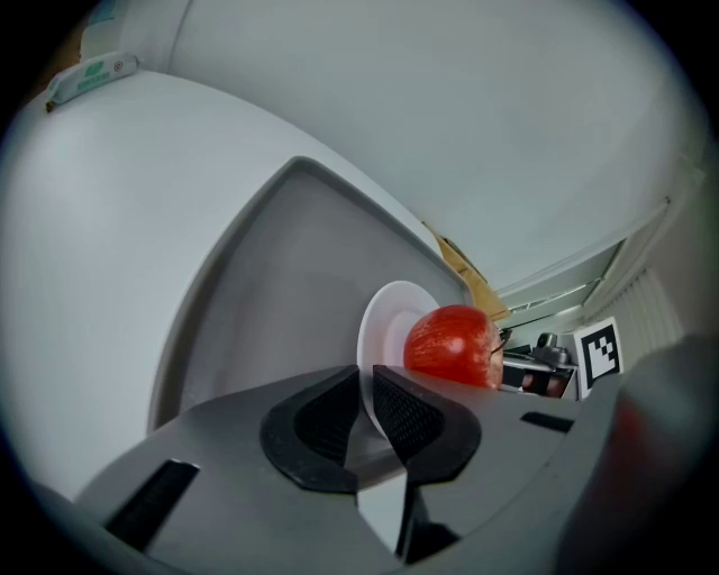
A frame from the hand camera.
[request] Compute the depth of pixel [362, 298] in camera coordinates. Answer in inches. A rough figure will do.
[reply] 6 inches.
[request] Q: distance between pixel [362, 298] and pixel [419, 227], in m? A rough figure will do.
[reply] 0.29 meters.
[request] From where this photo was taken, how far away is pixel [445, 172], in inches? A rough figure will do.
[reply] 16 inches.
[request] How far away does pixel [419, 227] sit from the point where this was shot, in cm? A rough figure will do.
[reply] 36 centimeters.
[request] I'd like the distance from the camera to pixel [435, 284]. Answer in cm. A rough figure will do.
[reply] 25 centimeters.
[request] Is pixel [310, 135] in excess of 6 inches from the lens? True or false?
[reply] True.
